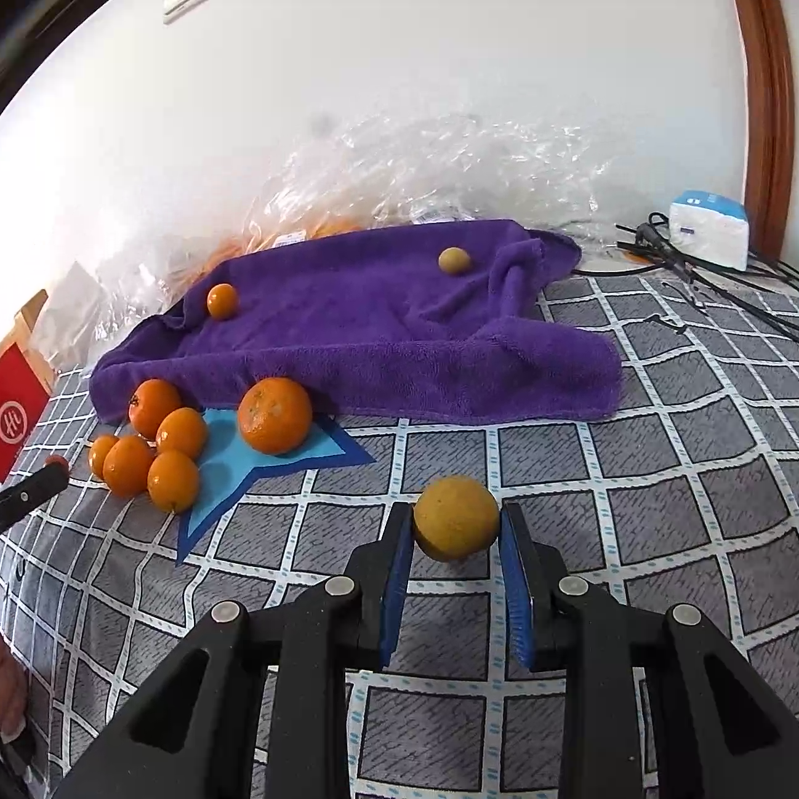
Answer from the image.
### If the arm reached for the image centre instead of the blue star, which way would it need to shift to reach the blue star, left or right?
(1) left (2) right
1

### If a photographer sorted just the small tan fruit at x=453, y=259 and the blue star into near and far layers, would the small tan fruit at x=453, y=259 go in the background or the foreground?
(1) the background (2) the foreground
1

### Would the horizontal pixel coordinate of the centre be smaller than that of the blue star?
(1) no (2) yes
1

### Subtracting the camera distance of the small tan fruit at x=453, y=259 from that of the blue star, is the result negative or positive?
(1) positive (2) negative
2

